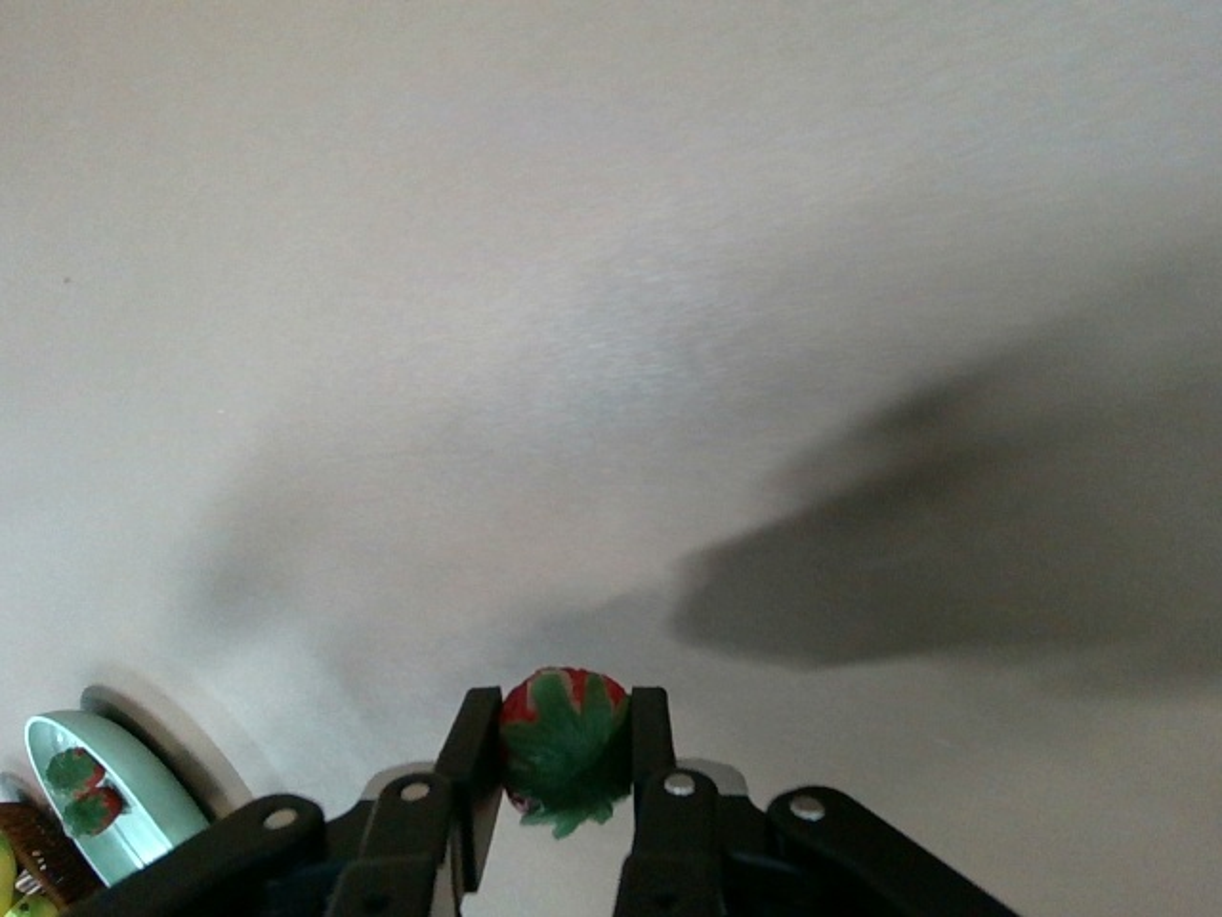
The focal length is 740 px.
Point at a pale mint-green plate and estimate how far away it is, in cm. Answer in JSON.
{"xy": [159, 820], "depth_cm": 39.4}
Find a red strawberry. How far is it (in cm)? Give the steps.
Location: (73, 772)
Opposite edges: (55, 756), (89, 790)
Span in the image = √((89 - 55)² + (790 - 756)²) = 48 px
Real span ≈ 2.8 cm
Distance from the camera = focal length × real span / span in the image = 740 × 2.8 / 48 = 43.2 cm
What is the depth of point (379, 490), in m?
0.232
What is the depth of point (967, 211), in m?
0.123
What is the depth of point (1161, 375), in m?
0.119
